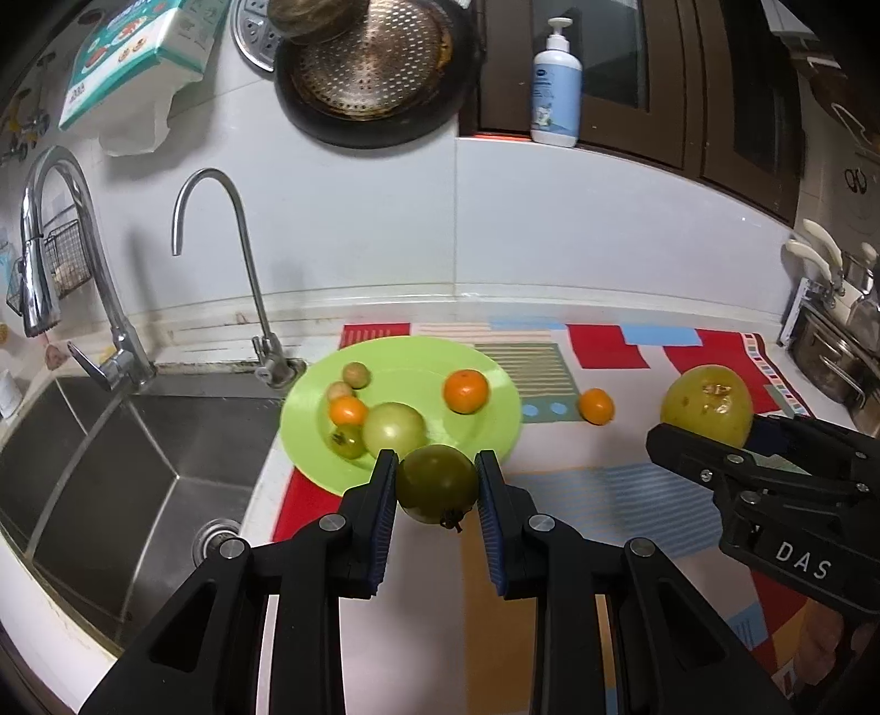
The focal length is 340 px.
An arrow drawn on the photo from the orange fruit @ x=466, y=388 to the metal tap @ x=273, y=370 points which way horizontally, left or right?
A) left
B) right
A
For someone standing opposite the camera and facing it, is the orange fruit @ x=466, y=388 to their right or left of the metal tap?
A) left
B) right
A
